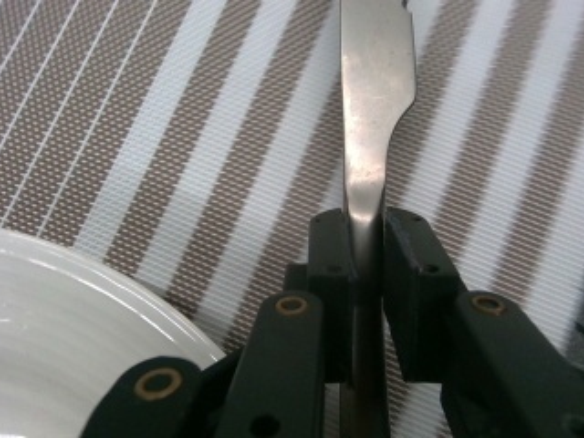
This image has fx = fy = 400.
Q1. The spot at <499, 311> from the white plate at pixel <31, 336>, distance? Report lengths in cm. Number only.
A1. 10.1

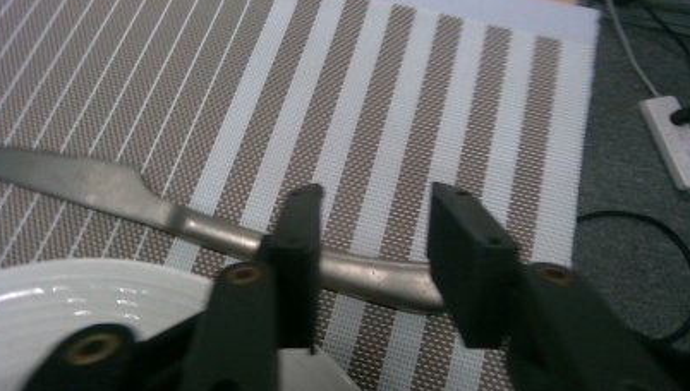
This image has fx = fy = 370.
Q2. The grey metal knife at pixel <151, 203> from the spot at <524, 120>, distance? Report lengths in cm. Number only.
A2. 16.0

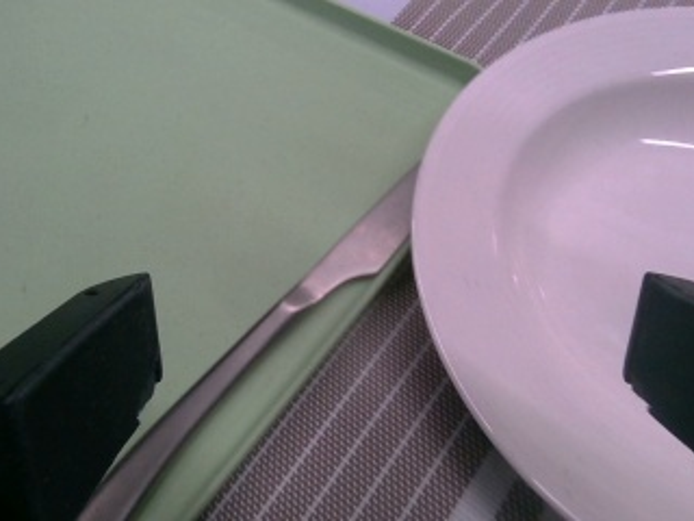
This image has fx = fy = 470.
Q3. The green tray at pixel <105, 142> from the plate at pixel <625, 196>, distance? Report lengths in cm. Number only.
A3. 23.8

